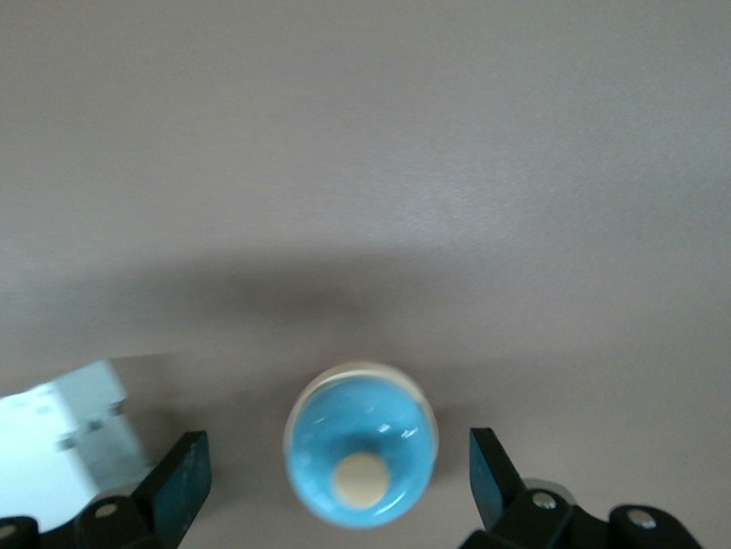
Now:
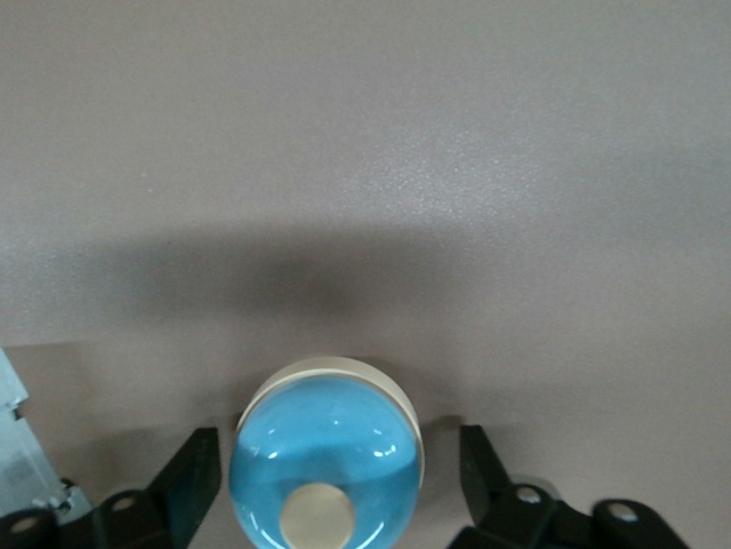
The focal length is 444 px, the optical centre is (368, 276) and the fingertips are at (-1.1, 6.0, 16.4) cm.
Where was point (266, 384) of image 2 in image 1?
[312, 385]
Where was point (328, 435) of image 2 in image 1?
[364, 420]
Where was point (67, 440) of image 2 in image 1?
[158, 431]
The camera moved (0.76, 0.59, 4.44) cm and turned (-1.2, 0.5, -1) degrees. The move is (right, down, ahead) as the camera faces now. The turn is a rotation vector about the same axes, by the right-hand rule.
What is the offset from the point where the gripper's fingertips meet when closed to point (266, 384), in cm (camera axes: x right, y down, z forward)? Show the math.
Same point in image 1: (312, 385)
Lens distortion: small
With the camera's turn undone = (312, 385) rotated by (1.2, -0.5, 1) degrees = (307, 374)
Disparity in x = 307 - 266 = 41 px
Pixels from centre = 307 - 368 = -61 px
Depth = (focal length * move right - pixels from centre * move ahead) / disparity = (444 * 0.76 - (-61) * 4.44) / 41 = (337.44 - (-270.84)) / 41 = 608.28 / 41 = 14.8 cm
Right of the camera = (x - centre x) * depth / focal length = (266 - 368) * 14.8 / 444 = -3.4 cm
Down from the camera = (y - centre y) * depth / focal length = (384 - 276) * 14.8 / 444 = 3.6 cm
From the fingertips = (right, down, depth) - fingertips = (-3.4, 3.6, 14.8) - (-1.1, 6.0, 16.4) = (-2.3, -2.4, -1.6) cm
If I closed now, would that point be between the fingertips? no
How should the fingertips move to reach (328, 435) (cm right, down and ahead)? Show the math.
Same point in image 1: (364, 420)
Lens distortion: small
With the camera's turn undone = (364, 420) rotated by (1.2, -0.5, 1) degrees = (358, 410)
Disparity in x = 358 - 328 = 30 px
Pixels from centre = 358 - 368 = -10 px
Depth = (focal length * move right - pixels from centre * move ahead) / disparity = (444 * 0.76 - (-10) * 4.44) / 30 = (337.44 - (-44.4)) / 30 = 381.84 / 30 = 12.7 cm
Right of the camera = (x - centre x) * depth / focal length = (328 - 368) * 12.7 / 444 = -1.1 cm
Down from the camera = (y - centre y) * depth / focal length = (435 - 276) * 12.7 / 444 = 4.5 cm
From the fingertips = (right, down, depth) - fingertips = (-1.1, 4.5, 12.7) - (-1.1, 6.0, 16.4) = (0.0, -1.5, -3.7) cm
If I closed now, would that point be between the fingertips? no
